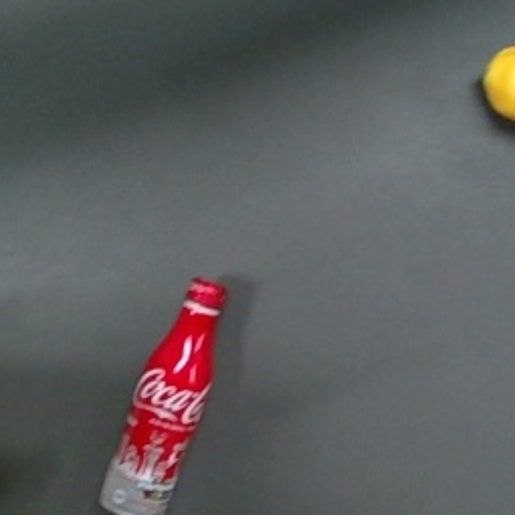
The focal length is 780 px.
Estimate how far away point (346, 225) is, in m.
0.60
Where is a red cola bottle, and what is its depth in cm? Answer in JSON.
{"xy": [168, 394], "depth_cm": 57.7}
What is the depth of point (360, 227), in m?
0.60
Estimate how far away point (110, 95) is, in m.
0.60
